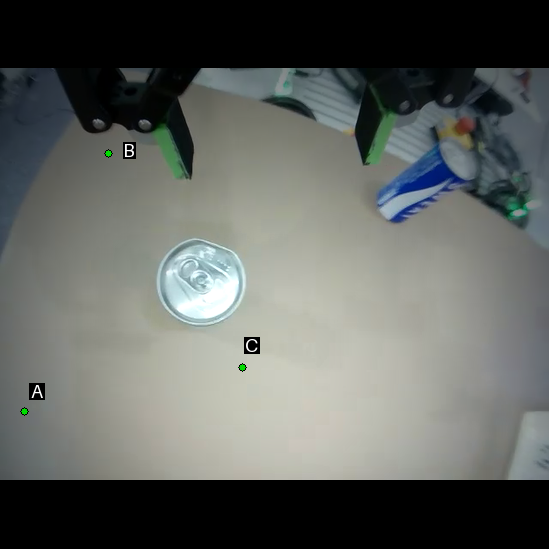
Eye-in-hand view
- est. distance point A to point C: 25.3 cm
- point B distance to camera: 31.8 cm
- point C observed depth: 30.1 cm
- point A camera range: 22.7 cm
